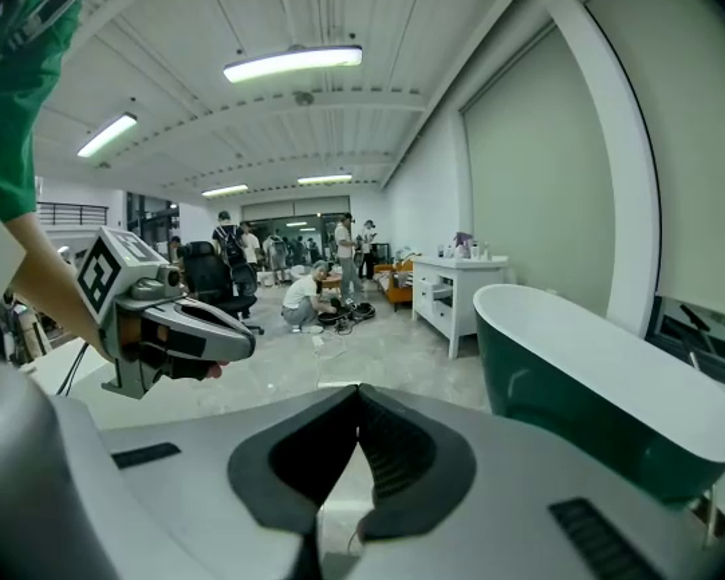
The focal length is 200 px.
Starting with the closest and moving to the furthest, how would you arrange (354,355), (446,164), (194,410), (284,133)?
1. (194,410)
2. (354,355)
3. (446,164)
4. (284,133)

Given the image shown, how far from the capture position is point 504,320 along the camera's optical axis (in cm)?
96.5

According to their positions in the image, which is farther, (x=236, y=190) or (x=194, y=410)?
(x=236, y=190)

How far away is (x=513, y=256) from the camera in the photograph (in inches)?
60.11

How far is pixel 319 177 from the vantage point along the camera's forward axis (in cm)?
398.7

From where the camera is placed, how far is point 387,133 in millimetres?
2911

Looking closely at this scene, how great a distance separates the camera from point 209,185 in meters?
3.798

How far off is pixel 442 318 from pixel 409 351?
417mm

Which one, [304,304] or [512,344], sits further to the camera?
[304,304]

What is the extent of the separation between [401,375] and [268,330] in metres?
1.709

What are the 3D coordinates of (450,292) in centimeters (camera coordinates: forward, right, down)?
(152.4, 69.9, 2.3)

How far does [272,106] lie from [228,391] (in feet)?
9.913

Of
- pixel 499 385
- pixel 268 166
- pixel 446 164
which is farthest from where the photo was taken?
pixel 268 166

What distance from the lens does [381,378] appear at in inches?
54.45

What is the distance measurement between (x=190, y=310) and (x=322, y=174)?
463.6 centimetres

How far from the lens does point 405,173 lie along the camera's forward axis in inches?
142.60

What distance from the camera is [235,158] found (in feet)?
10.343

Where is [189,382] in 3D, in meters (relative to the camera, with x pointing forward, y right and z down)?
(1.231, -1.367, 0.739)

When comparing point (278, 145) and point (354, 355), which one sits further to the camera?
point (278, 145)

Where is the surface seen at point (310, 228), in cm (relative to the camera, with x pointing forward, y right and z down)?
(473.6, -127.8, -150.8)

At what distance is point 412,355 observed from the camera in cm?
166.5

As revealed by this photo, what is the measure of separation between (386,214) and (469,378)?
4.306 m

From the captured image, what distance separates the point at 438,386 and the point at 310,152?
433.1 centimetres
